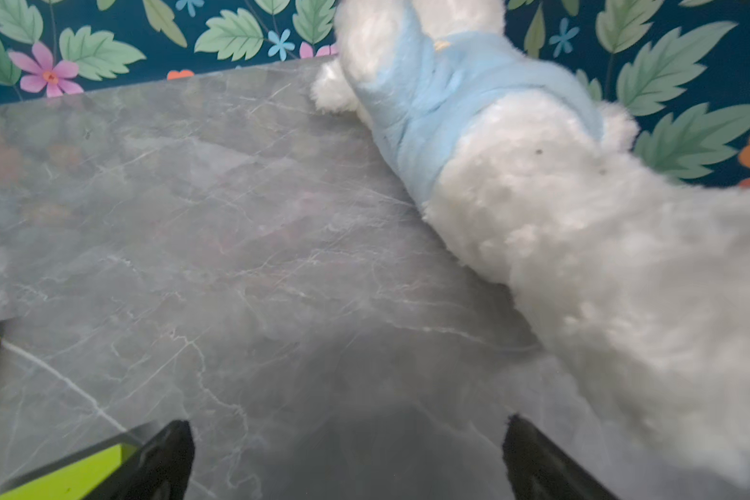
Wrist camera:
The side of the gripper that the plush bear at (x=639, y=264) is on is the right.
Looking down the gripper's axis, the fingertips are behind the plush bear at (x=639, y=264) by 0.021 m.
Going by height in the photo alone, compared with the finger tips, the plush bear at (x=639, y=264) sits higher.
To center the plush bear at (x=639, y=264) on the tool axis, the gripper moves 0.088 m right and 0.043 m up.
